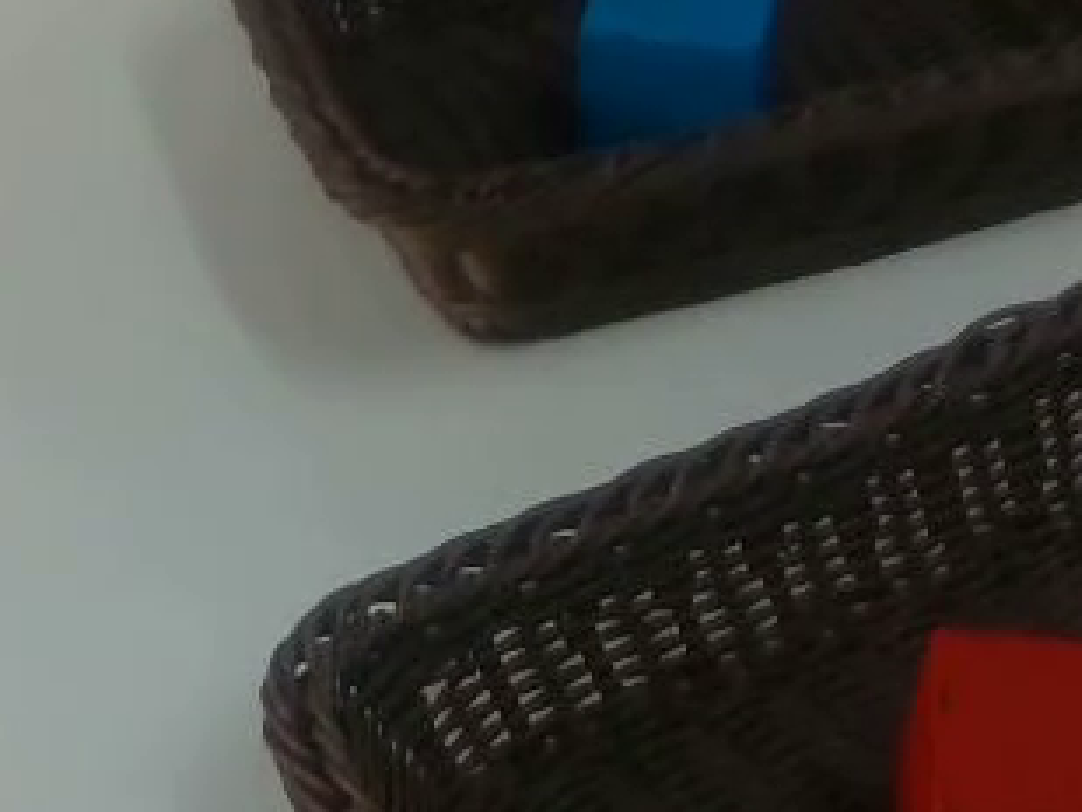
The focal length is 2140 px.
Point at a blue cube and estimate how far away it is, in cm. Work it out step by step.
Location: (677, 29)
Edge pixels: (578, 34), (774, 47)
Size in the image = sqrt((774 - 578)^2 + (47 - 34)^2) = 196 px
Actual size ≈ 5.2 cm
Depth = focal length * actual size / size in the image = 2140 * 5.2 / 196 = 56.8 cm
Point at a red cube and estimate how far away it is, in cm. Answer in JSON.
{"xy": [1045, 803], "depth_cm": 41.4}
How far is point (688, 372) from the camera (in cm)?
59.1
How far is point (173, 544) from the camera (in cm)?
56.0
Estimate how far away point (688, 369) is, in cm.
59.2
